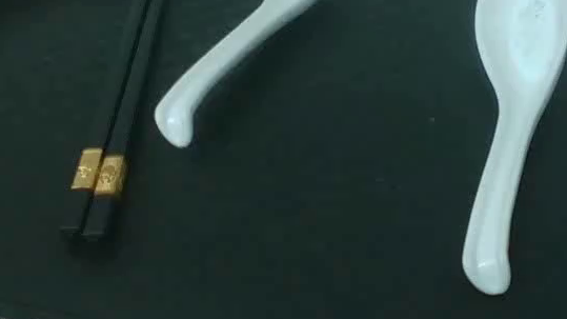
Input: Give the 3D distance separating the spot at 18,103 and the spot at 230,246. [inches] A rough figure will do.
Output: around 5 in
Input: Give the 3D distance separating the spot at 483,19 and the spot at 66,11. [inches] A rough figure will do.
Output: around 7 in
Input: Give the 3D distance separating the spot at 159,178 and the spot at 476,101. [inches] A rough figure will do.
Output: around 5 in
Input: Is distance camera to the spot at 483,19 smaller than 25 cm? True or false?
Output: false
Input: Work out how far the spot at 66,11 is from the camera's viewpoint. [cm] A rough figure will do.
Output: around 44 cm
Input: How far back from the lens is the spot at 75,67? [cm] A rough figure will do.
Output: around 41 cm
